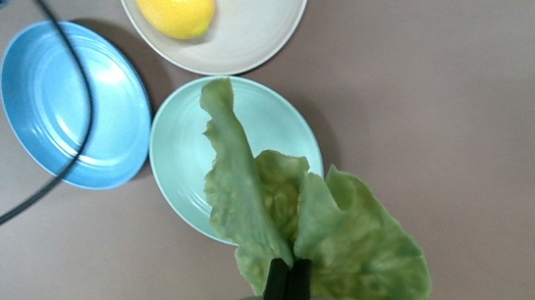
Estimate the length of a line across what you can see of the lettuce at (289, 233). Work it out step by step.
Real span ≈ 6.1 cm
Edge pixels: (251, 283), (338, 170)
Apparent span = √((338 - 251)² + (283 - 170)²) = 143 px
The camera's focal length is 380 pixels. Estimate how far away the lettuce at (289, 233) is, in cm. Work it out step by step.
Depth = focal length × real span / apparent span = 380 × 6.1 / 143 = 16.2 cm
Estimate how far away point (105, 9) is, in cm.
40.2
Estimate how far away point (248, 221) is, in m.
0.16
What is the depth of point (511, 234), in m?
0.38
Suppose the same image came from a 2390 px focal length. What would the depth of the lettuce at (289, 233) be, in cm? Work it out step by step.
Depth = focal length × real span / apparent span = 2390 × 6.1 / 143 = 102.0 cm
